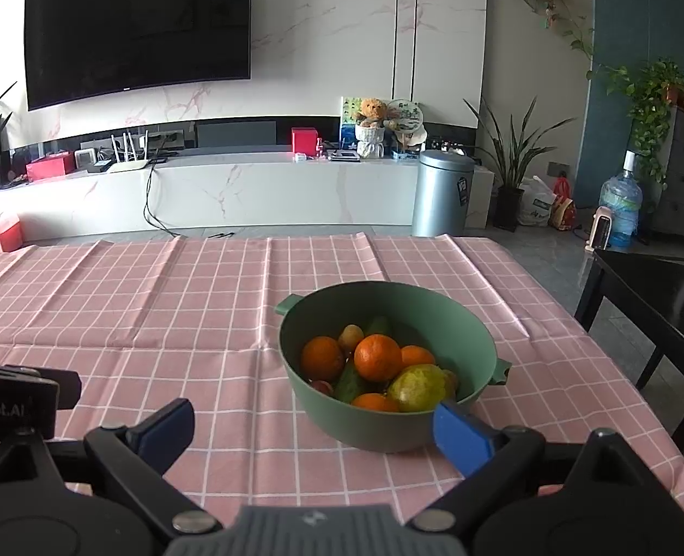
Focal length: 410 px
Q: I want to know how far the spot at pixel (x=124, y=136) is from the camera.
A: approximately 1724 mm
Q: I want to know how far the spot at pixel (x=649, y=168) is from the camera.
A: approximately 1996 mm
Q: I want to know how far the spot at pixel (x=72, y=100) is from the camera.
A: approximately 1565 mm
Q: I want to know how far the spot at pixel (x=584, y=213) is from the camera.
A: approximately 2308 mm
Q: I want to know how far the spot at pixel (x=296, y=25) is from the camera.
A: approximately 1690 mm
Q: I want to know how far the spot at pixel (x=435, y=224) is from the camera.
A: approximately 1751 mm
